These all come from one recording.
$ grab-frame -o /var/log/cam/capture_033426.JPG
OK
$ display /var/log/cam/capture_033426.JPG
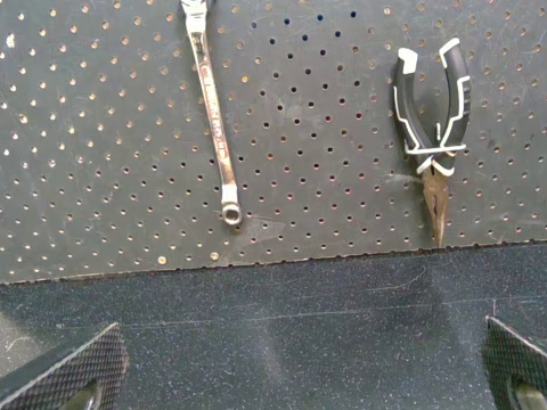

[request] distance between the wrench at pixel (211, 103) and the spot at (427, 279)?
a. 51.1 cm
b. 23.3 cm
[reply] b
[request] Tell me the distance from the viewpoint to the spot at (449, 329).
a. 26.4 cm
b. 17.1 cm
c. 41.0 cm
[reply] a
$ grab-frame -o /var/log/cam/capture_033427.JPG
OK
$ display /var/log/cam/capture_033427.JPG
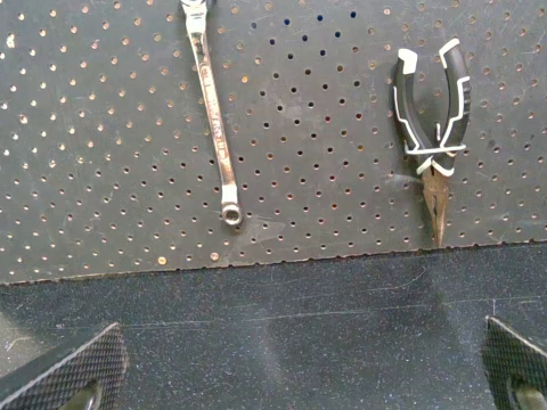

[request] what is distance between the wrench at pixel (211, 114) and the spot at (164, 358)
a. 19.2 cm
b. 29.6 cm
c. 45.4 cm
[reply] a
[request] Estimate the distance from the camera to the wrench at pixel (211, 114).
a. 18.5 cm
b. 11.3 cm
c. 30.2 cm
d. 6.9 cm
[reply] c
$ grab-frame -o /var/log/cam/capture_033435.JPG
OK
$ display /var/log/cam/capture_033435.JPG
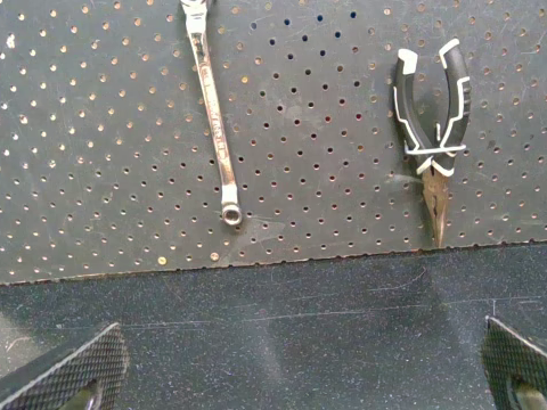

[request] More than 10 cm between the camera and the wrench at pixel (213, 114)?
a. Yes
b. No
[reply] a
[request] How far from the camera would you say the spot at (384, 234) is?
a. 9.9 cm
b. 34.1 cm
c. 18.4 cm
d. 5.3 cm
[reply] b
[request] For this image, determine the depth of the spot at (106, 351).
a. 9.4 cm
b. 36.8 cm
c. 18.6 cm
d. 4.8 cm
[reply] a
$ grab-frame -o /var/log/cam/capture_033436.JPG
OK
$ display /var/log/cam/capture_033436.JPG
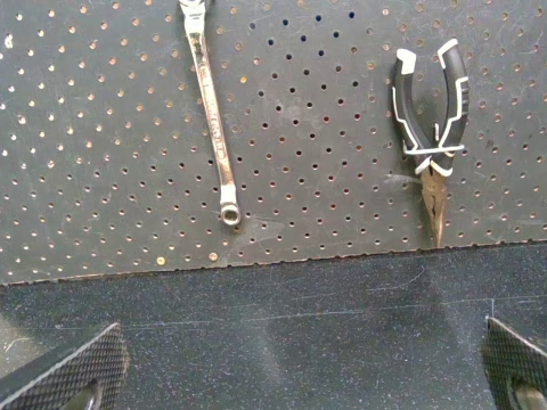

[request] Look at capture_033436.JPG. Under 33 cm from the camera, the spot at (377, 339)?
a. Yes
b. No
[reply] a
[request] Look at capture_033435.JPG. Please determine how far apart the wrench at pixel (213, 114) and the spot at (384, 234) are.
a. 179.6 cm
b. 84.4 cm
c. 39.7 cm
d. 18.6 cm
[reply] d
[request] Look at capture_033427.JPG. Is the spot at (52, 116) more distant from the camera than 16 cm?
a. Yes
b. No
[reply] a
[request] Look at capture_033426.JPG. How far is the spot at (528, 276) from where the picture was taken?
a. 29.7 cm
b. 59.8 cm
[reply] a
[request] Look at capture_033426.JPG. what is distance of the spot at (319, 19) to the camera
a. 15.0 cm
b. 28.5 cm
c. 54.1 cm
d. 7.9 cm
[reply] b
